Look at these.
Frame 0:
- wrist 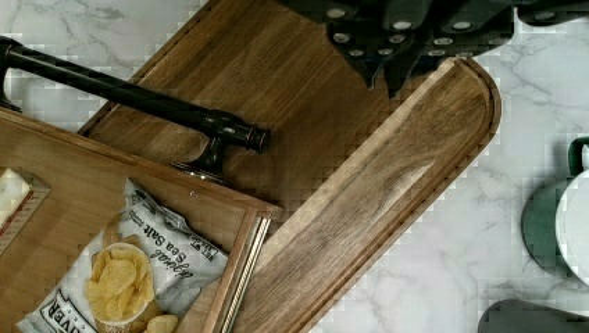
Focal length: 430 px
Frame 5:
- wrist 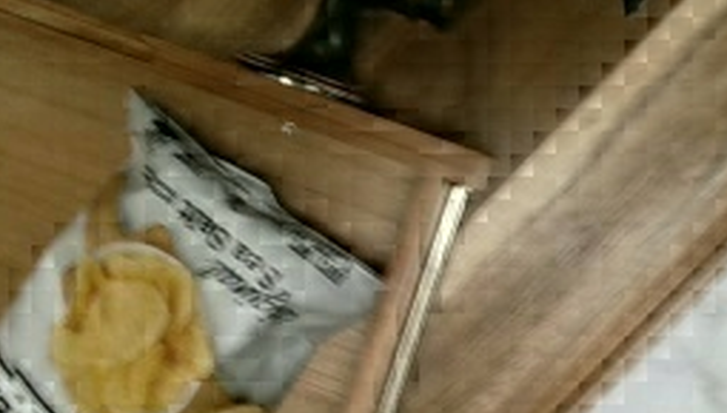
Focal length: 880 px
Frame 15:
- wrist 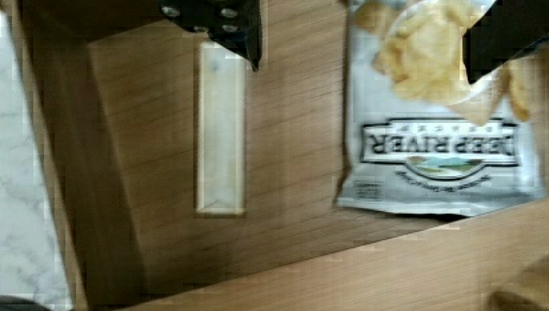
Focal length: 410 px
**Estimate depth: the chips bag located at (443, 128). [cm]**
25.9

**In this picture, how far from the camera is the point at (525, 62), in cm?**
29.9

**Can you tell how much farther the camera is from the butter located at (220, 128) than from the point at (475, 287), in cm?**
8.3

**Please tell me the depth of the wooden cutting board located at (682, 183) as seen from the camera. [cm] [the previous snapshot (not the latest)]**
35.9

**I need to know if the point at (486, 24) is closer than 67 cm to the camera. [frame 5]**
Yes

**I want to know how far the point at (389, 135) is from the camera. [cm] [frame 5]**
29.9

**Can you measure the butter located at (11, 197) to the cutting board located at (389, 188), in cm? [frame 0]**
36.0

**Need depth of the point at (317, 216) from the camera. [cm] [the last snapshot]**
29.9

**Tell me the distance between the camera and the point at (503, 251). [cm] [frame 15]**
19.6

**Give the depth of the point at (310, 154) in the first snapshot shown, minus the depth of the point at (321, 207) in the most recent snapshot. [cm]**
13.2

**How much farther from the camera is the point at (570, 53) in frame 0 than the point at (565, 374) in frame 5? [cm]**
6.7

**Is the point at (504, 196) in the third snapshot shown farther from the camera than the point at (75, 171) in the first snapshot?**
No

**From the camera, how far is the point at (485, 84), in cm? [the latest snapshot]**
25.3

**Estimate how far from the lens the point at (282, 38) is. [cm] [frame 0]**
45.2

